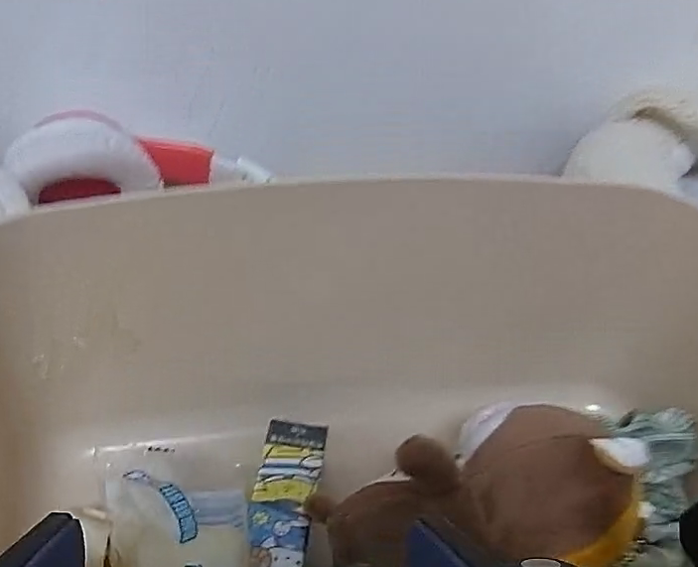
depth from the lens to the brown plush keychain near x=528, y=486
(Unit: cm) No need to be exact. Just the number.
23
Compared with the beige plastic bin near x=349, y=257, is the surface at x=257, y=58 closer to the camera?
No.
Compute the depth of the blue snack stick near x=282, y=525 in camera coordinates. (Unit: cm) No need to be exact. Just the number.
26
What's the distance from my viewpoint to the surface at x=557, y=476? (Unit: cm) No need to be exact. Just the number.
22
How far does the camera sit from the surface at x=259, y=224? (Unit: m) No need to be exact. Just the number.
0.26
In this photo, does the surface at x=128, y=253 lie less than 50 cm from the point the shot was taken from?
Yes.
